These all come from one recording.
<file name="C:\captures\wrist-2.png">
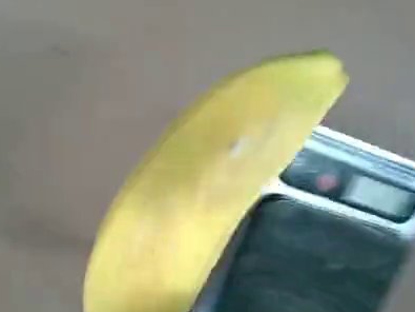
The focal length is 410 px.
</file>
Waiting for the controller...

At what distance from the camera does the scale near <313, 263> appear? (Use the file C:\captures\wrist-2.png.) Approx. 34.4 centimetres
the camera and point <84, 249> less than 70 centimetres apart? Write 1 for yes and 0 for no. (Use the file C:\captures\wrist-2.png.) 1
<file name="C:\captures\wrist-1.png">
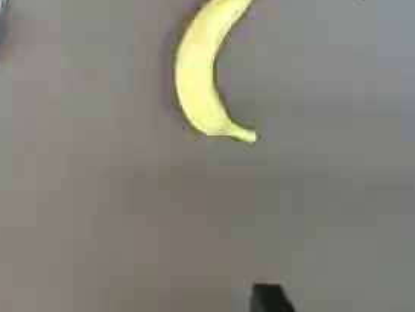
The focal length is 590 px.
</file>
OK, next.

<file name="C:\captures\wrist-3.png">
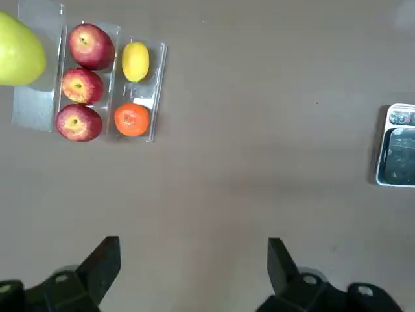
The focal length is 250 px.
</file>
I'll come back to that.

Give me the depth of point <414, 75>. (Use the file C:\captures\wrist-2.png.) Approx. 35.1 centimetres
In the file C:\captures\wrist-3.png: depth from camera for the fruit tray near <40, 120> Approx. 49.3 centimetres
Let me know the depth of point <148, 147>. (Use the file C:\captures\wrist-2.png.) Approx. 31.5 centimetres
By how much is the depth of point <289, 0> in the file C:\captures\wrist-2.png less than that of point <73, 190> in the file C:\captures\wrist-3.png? 32.6 centimetres
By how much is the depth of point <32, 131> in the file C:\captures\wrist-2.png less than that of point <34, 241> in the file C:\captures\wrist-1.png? 36.4 centimetres
